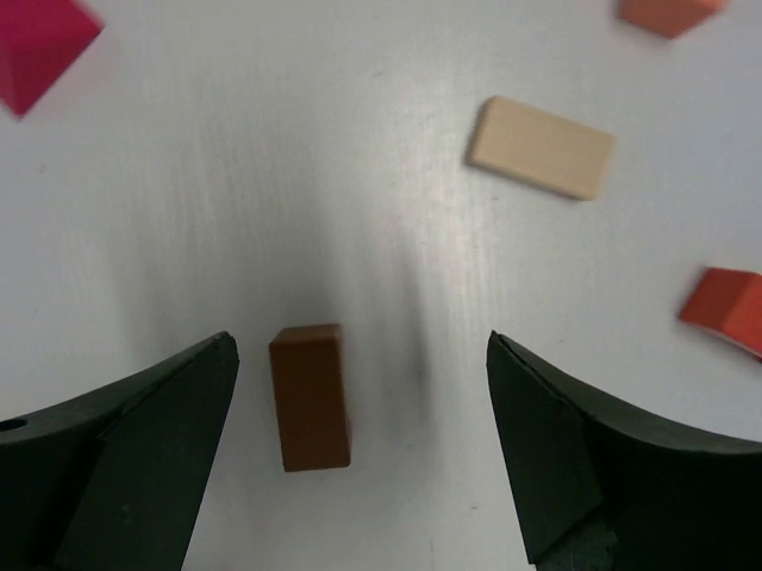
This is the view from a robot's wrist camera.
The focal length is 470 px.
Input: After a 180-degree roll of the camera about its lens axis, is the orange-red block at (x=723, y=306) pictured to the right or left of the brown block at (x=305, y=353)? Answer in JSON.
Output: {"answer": "left"}
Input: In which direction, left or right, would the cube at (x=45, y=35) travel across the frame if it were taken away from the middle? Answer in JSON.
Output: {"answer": "left"}
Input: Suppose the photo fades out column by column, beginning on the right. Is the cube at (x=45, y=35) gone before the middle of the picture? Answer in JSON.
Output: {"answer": "no"}
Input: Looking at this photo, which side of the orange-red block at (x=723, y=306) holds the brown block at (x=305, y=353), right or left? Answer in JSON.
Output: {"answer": "left"}
